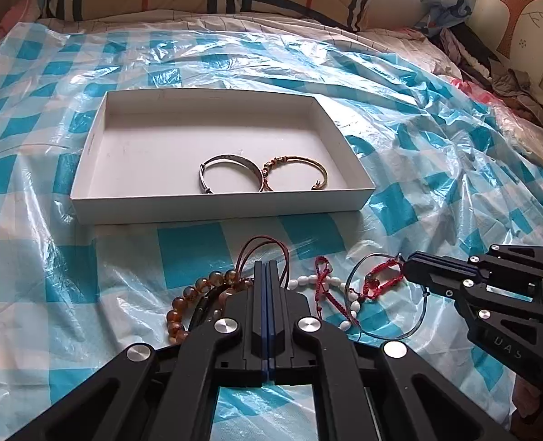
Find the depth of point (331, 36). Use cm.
71.2 centimeters from the camera.
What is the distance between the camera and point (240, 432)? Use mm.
It's roughly 122 millimeters from the lens.
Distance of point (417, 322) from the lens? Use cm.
Somewhere near 21.3 centimeters.
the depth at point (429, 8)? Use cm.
Point (429, 8) sits about 99.4 centimeters away.
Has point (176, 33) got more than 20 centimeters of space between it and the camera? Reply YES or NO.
YES
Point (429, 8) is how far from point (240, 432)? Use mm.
1753 millimeters or so.
